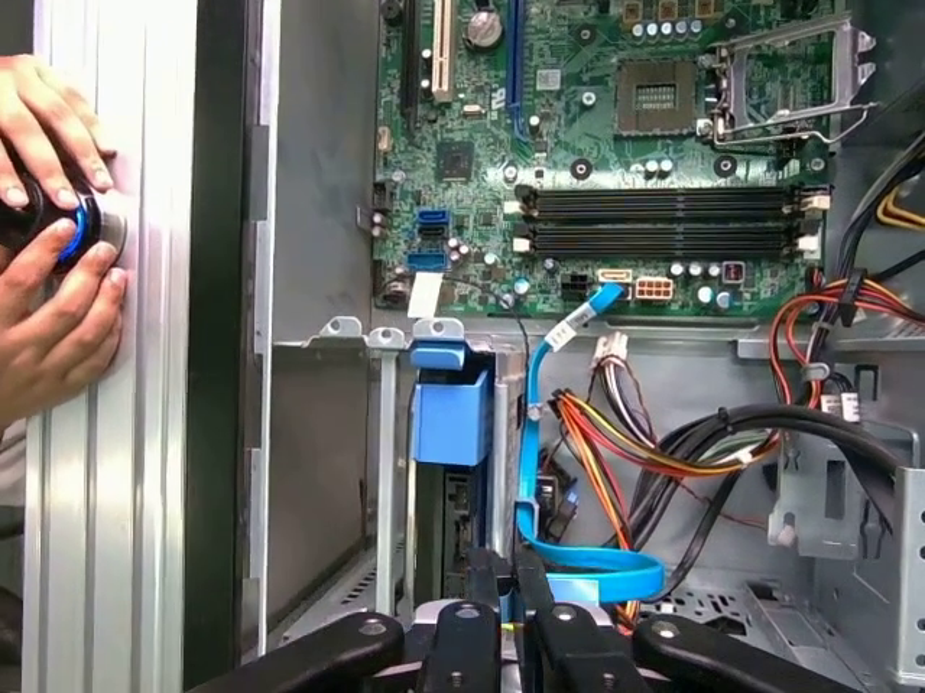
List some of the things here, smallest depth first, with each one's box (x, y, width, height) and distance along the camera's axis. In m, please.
blue plastic latch: [410, 341, 57, 30], 0.184 m
black cable: [634, 404, 268, 137], 0.206 m
white wire connector: [840, 393, 21, 30], 0.256 m
black cable: [824, 371, 30, 22], 0.261 m
white wire connector: [819, 394, 24, 23], 0.270 m
metal CPU socket bracket: [711, 13, 166, 134], 0.298 m
black RAM slot: [525, 188, 271, 36], 0.299 m
white wire connector: [591, 331, 38, 37], 0.314 m
black cable: [646, 472, 95, 131], 0.315 m
black RAM slot: [533, 224, 260, 36], 0.316 m
green computer motherboard: [370, 0, 465, 321], 0.323 m
black RAM slot: [400, 0, 21, 131], 0.329 m

